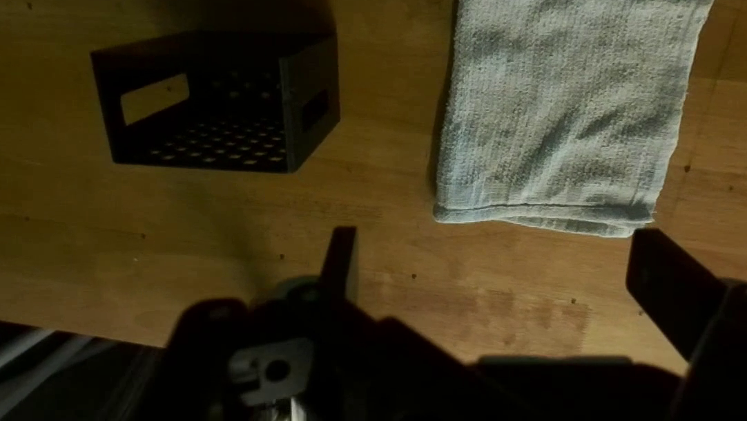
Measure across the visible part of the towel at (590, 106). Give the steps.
Actual size ≈ 19.2 cm
Edges: (446, 84), (681, 120)
Size in the image = √((681 − 446)² + (120 − 84)²) = 238 px
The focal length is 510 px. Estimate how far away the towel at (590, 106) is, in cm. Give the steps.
Distance from the camera = focal length × actual size ÷ size in the image = 510 × 19.2 ÷ 238 = 41.1 cm
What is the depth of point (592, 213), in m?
0.460
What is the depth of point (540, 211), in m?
0.468
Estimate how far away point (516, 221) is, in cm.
47.9
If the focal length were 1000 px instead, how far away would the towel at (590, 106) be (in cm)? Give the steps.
Distance from the camera = focal length × actual size ÷ size in the image = 1000 × 19.2 ÷ 238 = 80.7 cm
